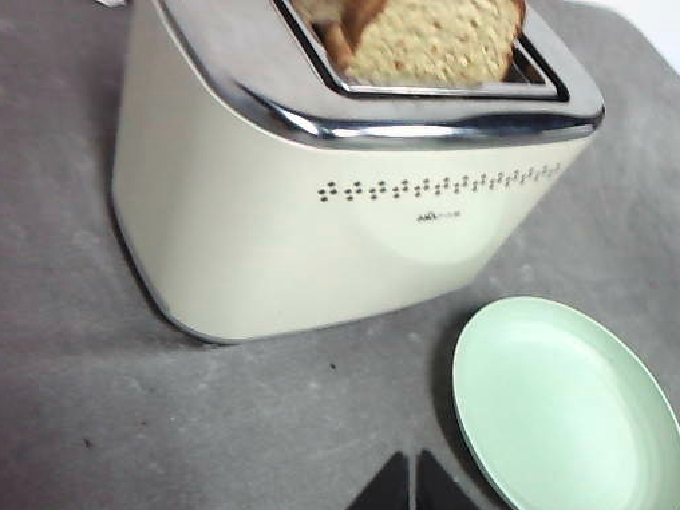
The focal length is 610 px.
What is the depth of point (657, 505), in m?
0.452
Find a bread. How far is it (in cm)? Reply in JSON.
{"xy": [446, 43], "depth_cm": 30.1}
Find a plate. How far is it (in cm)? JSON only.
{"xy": [570, 427], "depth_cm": 46.2}
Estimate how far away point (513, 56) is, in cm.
36.3
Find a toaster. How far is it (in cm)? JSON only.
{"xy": [291, 197], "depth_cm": 26.8}
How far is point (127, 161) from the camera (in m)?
0.341
